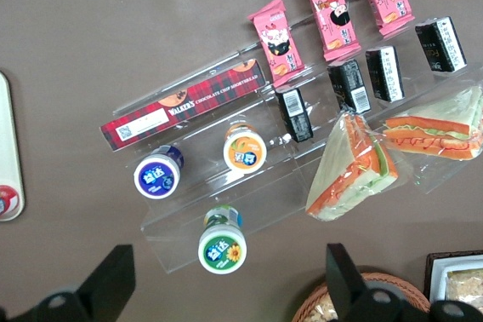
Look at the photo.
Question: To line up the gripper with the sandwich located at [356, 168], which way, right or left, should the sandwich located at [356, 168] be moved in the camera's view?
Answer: Left.

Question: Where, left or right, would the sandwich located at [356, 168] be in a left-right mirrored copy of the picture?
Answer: Left.

